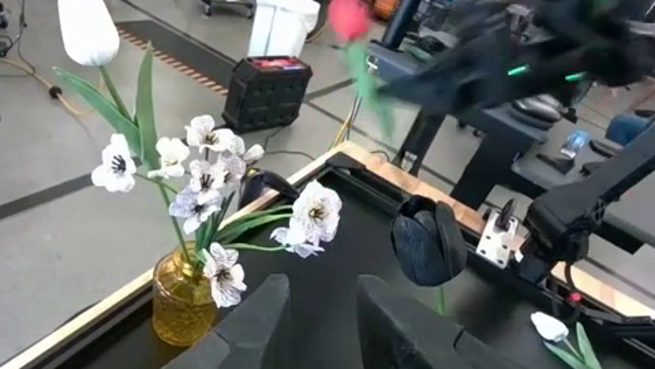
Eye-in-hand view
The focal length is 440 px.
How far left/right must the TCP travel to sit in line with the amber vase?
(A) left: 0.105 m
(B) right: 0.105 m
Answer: A
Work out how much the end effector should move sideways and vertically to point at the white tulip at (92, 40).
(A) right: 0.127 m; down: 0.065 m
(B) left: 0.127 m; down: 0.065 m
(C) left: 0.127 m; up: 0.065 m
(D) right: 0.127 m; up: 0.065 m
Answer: C
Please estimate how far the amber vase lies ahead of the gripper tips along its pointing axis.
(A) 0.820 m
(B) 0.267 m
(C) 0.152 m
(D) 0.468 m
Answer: B
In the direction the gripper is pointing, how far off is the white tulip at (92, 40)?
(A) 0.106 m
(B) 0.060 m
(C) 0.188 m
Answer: C
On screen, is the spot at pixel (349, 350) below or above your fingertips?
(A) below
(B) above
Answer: A
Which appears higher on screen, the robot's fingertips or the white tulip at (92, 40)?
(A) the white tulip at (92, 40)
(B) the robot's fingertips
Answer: A
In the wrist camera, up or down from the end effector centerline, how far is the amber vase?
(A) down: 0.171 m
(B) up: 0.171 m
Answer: A
